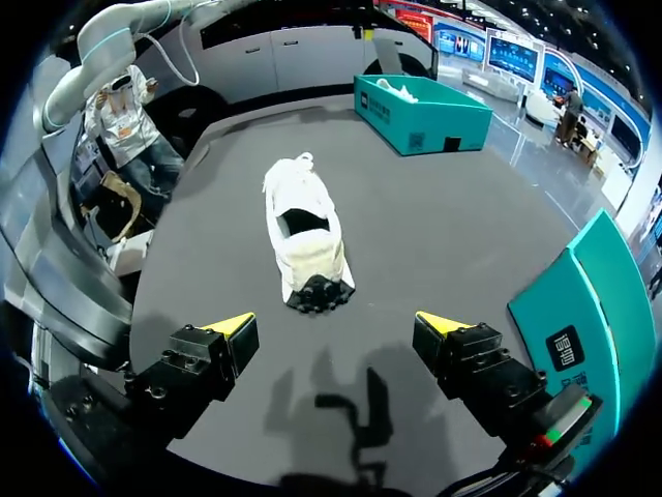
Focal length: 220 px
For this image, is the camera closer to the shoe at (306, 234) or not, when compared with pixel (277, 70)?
yes

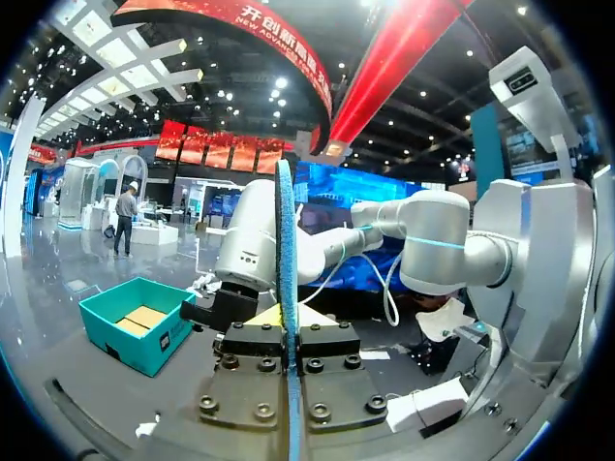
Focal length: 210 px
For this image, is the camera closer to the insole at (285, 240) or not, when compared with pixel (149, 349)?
yes

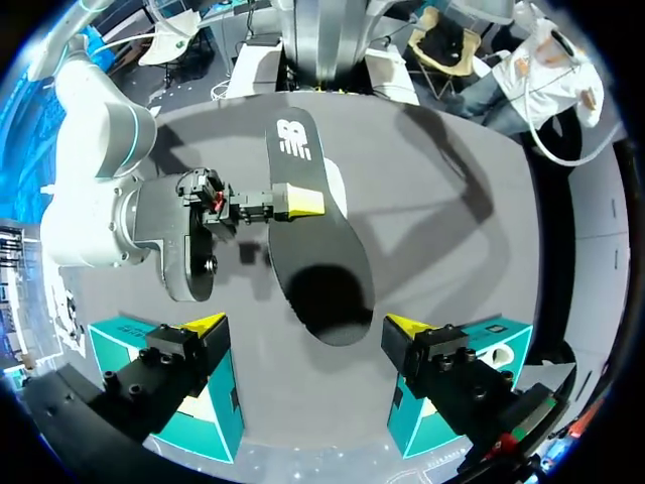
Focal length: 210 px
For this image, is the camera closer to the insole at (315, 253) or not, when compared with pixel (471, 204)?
yes

